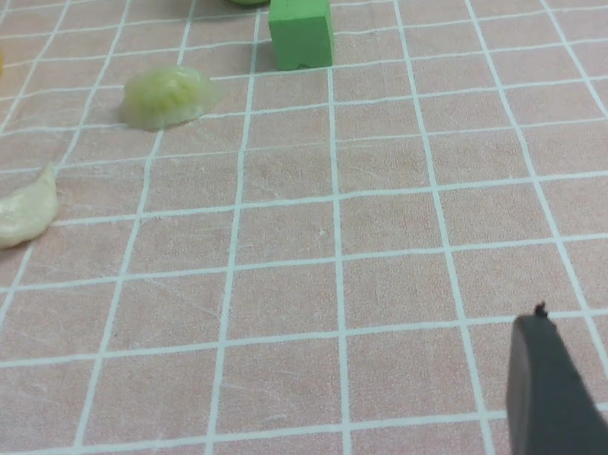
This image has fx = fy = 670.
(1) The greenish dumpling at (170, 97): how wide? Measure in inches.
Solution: 1.3
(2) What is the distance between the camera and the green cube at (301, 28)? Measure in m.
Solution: 0.389
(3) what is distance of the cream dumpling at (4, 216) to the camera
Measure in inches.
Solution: 12.1
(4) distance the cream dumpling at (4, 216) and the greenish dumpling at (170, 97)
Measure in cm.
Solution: 10.9
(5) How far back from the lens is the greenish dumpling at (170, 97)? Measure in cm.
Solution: 37.2
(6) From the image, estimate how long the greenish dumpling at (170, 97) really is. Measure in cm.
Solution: 5.7
